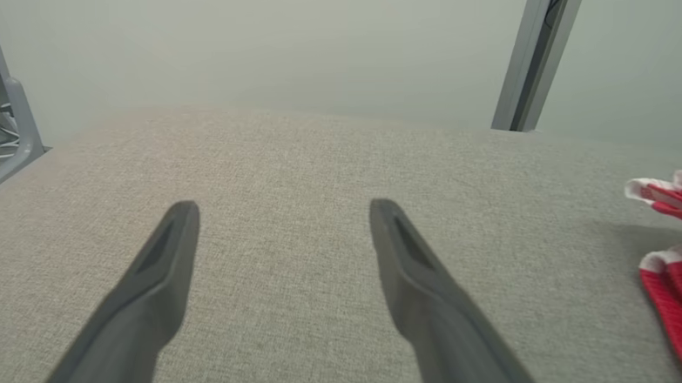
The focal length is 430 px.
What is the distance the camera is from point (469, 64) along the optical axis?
65.6 cm

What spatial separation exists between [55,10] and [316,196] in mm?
658

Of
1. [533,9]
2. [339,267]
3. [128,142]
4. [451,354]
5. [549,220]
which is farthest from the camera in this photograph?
[533,9]

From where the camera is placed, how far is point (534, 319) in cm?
23.6

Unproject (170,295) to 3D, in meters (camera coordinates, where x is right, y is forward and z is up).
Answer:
(-0.030, 0.075, -0.019)

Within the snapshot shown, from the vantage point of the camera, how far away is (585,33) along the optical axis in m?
0.620

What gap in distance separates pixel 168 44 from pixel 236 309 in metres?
0.599

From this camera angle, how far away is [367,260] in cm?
26.2

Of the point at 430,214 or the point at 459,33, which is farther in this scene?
the point at 459,33

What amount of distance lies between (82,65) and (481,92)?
68.9 centimetres

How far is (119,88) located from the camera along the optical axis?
0.741 metres

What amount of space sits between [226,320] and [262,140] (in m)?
0.200

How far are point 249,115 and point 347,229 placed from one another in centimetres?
21.1

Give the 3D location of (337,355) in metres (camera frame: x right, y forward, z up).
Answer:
(-0.002, 0.210, -0.077)

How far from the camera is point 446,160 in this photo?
1.217 ft

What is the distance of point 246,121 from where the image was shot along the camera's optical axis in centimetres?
42.5

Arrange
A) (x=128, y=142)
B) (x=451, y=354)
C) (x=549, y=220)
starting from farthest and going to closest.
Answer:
(x=128, y=142), (x=549, y=220), (x=451, y=354)

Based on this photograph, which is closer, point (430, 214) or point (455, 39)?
point (430, 214)

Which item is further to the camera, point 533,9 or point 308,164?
point 533,9

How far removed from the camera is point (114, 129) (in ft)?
1.315

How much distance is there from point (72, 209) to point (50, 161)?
3.56 inches

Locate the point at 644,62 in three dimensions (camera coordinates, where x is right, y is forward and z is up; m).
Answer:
(0.424, 0.628, 0.182)

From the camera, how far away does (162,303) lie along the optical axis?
0.074m
